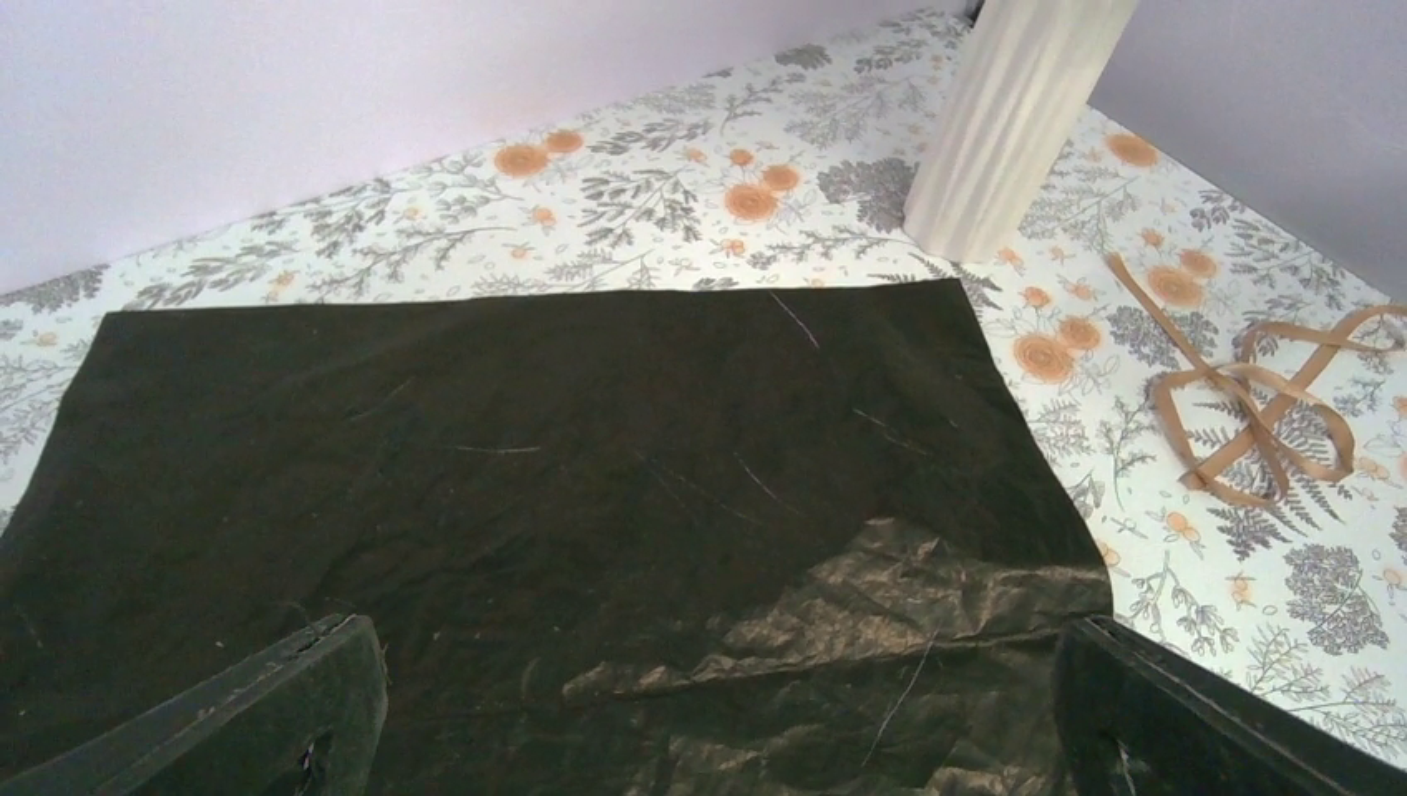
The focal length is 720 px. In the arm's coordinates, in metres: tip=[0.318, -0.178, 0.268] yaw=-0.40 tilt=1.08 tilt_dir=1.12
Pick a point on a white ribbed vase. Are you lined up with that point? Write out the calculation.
White ribbed vase: pixel (1037, 48)
Where the gripper would land if lowered straight down: below the image
Gap right in the image ≈ 0.191 m
Gap up in the image ≈ 0.367 m
Image right, in the arm's axes = (cos(yaw), sin(yaw)) = (cos(-0.40), sin(-0.40)) = (0.921, -0.389)
Image up, in the arm's axes = (-sin(yaw), cos(yaw)) = (0.389, 0.921)
Move = gap right × image right + gap up × image up = 0.191 × (0.921, -0.389) + 0.367 × (0.389, 0.921) = (0.319, 0.264) m
New position = tip + move = (0.318, -0.178) + (0.319, 0.264) = (0.637, 0.086) m
Distance to move = √(0.319² + 0.264²) = 0.414 m
Lined up (within 0.02 m)? 0.414 ≥ 0.02, so no
